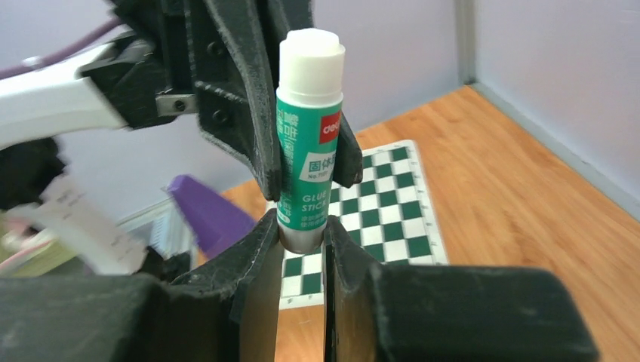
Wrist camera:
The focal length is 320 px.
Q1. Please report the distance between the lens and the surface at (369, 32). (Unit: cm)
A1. 67.6 cm

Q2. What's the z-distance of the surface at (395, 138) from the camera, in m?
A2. 0.719 m

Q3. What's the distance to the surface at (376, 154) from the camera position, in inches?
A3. 27.7 in

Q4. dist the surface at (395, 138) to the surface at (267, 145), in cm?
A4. 64.9 cm

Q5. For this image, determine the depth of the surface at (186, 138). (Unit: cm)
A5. 75.1 cm

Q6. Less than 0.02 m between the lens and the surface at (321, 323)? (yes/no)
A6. no

